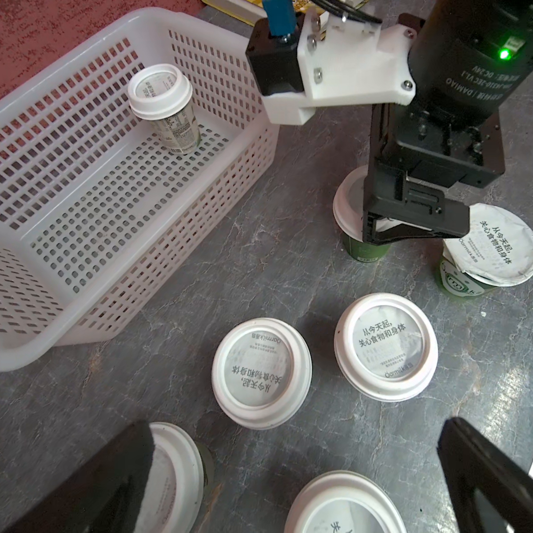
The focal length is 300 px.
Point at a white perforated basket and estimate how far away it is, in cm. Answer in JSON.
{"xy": [49, 215], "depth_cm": 37.4}
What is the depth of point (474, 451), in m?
0.08
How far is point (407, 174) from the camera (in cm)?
17.0
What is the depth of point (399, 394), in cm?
19.9
